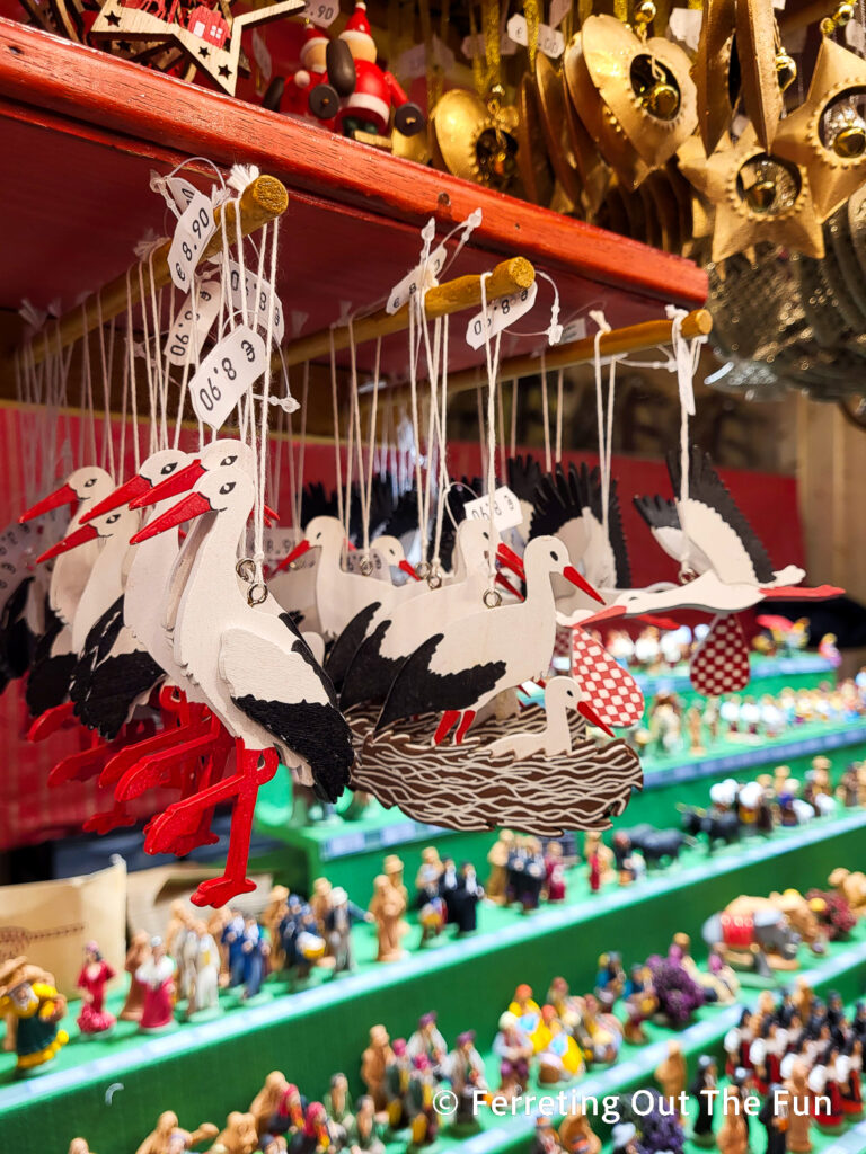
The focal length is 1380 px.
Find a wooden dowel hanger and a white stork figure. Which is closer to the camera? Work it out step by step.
Wooden dowel hanger: pixel (114, 293), depth ≈ 37.5 cm
White stork figure: pixel (244, 675), depth ≈ 30.7 cm
Compare the depths: 30.7 < 37.5
Answer: white stork figure
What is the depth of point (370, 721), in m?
0.363
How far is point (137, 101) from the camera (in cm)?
32.0
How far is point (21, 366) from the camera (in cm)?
43.9
